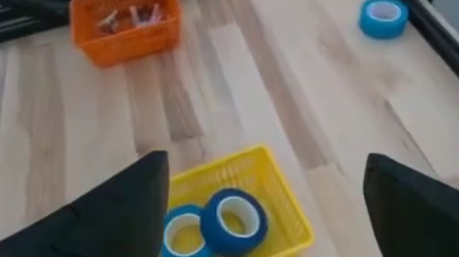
What is the forward (approach-axis) distance from the jaw tips to the yellow basket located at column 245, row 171? Roughly is fine. Answer: 29 cm from the fingertips.
Measure how far the yellow basket sits above or below the gripper's centerline in the wrist view. Roughly is fine. Answer: About 17 cm down.
